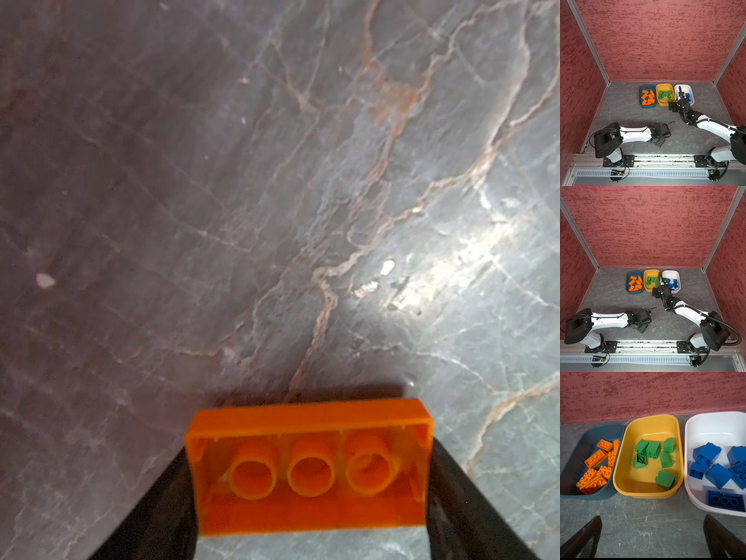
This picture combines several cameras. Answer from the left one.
Estimate the distance between the fingertips and the orange brick at 309,468.
Answer: Around 0.6 centimetres
